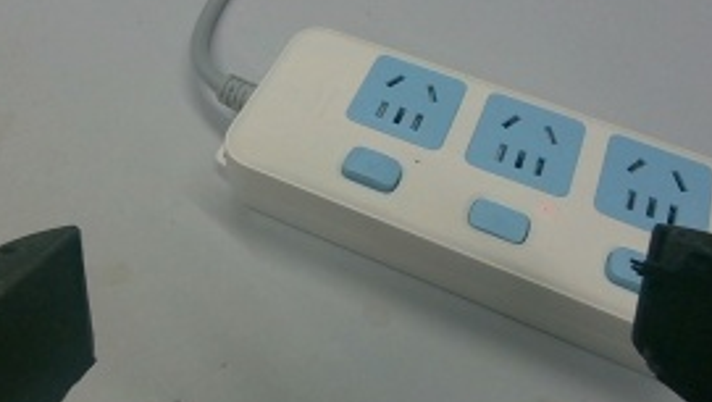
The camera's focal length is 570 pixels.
Point to the strip, then give the depth in cm.
Answer:
(492, 182), 18.6 cm
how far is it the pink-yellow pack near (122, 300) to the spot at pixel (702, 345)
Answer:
Not in the image.
The spot at pixel (353, 114) is how far from the camera?
Answer:
19.6 cm.
If I'm looking through this camera, how far away is the spot at pixel (700, 95)?
Answer:
25.5 cm.
